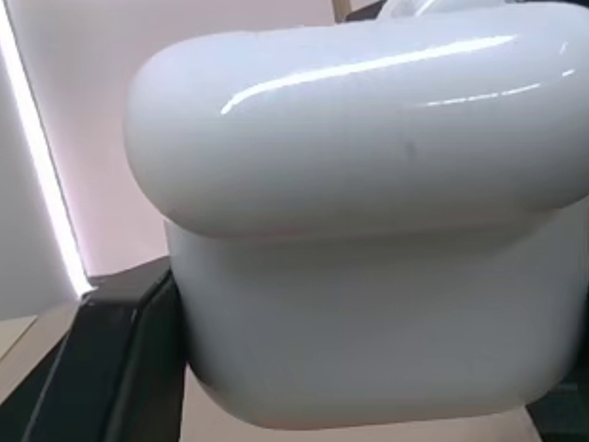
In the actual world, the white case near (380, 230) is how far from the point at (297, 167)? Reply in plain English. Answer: The 3D distance between the white case near (380, 230) and the point at (297, 167) comes to 1.3 centimeters.
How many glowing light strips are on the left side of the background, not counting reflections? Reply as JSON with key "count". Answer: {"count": 1}
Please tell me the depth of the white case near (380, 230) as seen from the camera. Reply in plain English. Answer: The distance from the camera to the white case near (380, 230) comes out to 7.8 centimeters.
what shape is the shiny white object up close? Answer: It's a wide rectangle with heavily rounded corners and edges.
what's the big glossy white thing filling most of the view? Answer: a white case, likely for earbuds
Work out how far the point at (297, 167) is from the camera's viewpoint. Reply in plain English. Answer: The depth of the point at (297, 167) is 7.1 centimeters.
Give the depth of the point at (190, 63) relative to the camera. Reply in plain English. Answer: The depth of the point at (190, 63) is 7.4 centimeters.
